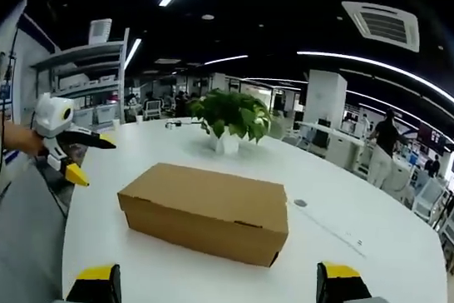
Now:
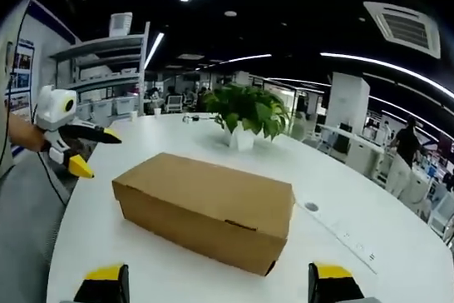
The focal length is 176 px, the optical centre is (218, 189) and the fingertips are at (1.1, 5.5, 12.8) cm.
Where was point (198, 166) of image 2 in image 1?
[196, 174]
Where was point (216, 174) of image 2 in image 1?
[214, 180]
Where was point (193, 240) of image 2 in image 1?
[199, 241]
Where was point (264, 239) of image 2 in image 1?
[268, 234]
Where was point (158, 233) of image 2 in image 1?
[165, 239]
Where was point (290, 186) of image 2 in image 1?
[282, 186]
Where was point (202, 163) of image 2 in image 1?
[199, 171]
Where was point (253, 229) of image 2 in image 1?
[259, 226]
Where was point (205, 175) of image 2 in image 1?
[205, 182]
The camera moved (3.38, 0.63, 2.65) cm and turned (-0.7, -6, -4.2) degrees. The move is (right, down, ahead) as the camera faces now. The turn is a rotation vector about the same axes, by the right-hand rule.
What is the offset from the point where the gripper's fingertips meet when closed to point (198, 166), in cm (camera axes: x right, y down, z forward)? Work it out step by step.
Same point in image 1: (196, 174)
Lens distortion: small
Corrected for the turn = (196, 174) rotated by (0.7, 6, 4.2) degrees = (216, 171)
Shift in x = 216 - 198 = 18 px
Pixels from centre = 216 - 218 = -2 px
Depth = (focal length * move right - pixels from centre * move ahead) / shift = (176 * 3.38 - (-2) * 2.65) / 18 = (594.88 - (-5.3)) / 18 = 600.18 / 18 = 33.3 cm
Right of the camera = (x - centre x) * depth / focal length = (198 - 218) * 33.3 / 176 = -3.8 cm
Down from the camera = (y - centre y) * depth / focal length = (166 - 189) * 33.3 / 176 = -4.4 cm
From the fingertips = (right, down, depth) - fingertips = (-3.8, -4.4, 33.3) - (1.1, 5.5, 12.8) = (-4.9, -9.9, 20.5) cm
If I closed now, would that point be between the fingertips? no
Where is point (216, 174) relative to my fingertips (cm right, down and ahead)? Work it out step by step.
Same point in image 1: (214, 180)
Lens distortion: small
Corrected for the turn = (214, 180) rotated by (0.7, 6, 4.2) degrees = (233, 178)
Shift in x = 233 - 216 = 17 px
Pixels from centre = 233 - 218 = 15 px
Depth = (focal length * move right - pixels from centre * move ahead) / shift = (176 * 3.38 - 15 * 2.65) / 17 = (594.88 - 39.75) / 17 = 555.13 / 17 = 32.7 cm
Right of the camera = (x - centre x) * depth / focal length = (216 - 218) * 32.7 / 176 = -0.4 cm
Down from the camera = (y - centre y) * depth / focal length = (174 - 189) * 32.7 / 176 = -2.8 cm
From the fingertips = (right, down, depth) - fingertips = (-0.4, -2.8, 32.7) - (1.1, 5.5, 12.8) = (-1.5, -8.3, 19.9) cm
If I closed now, would that point be between the fingertips? no
